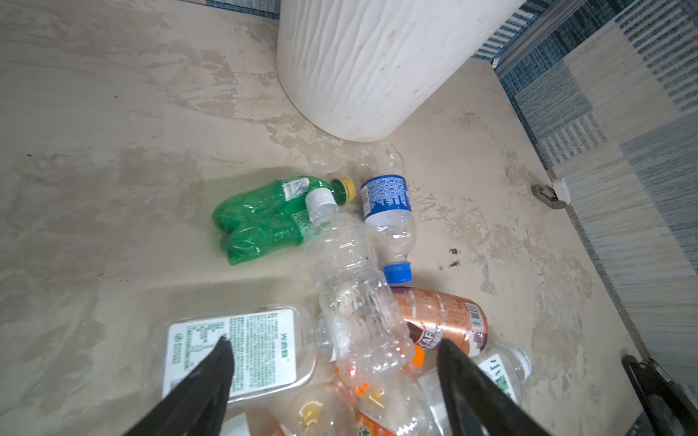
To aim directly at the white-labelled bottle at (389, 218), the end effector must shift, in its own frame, down.
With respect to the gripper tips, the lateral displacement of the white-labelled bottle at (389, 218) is 7 cm right.
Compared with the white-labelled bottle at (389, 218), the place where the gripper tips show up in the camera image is lower.
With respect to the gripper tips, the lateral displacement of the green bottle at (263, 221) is 7 cm left.
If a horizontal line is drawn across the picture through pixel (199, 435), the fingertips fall above it.
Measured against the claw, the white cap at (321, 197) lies left.
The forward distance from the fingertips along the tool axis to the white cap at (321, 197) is 17 cm.
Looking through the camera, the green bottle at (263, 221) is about 23 cm away.
